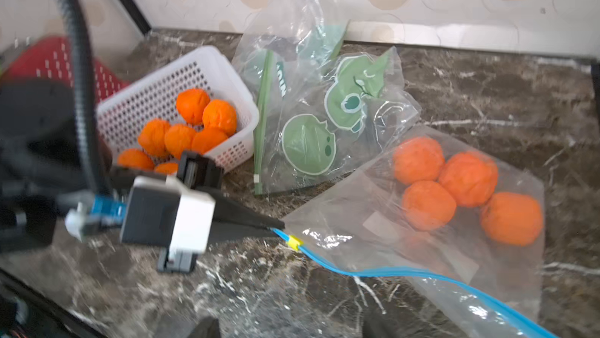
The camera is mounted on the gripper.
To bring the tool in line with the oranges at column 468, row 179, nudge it right.
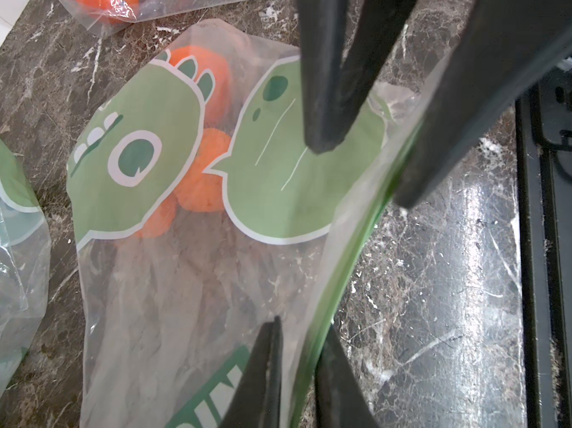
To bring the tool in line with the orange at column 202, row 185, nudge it left.
